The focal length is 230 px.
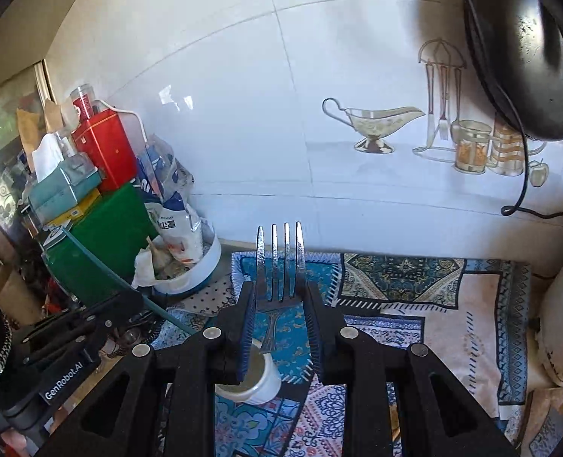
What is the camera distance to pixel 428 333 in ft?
1.021

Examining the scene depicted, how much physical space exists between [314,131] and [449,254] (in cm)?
31.4

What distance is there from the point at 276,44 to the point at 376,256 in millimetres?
386

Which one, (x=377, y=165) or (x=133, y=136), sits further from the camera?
(x=133, y=136)

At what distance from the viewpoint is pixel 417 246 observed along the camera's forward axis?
0.359 metres

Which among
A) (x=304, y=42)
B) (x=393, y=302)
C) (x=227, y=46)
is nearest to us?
(x=304, y=42)

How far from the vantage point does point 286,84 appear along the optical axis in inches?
10.73

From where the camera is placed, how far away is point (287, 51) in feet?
0.781

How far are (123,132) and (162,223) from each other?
0.282 metres

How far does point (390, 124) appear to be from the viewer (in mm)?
257

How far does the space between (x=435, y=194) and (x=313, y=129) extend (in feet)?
0.667

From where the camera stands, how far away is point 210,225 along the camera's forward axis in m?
0.473

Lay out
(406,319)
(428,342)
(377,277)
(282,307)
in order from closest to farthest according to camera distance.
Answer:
1. (282,307)
2. (428,342)
3. (406,319)
4. (377,277)

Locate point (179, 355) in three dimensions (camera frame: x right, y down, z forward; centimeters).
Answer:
(-3.3, 4.2, 6.3)

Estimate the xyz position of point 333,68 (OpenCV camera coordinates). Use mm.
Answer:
(66, -199, 236)

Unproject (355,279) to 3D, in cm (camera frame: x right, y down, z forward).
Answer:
(14.7, 10.1, 43.9)

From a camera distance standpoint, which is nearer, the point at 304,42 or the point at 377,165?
the point at 304,42

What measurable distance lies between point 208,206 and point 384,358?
48.1 centimetres

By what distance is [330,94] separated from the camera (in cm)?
26.2

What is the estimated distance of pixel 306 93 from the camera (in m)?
0.272

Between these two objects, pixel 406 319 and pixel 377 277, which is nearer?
pixel 406 319

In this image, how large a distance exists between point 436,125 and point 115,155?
61.9cm

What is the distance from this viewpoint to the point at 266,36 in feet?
0.754
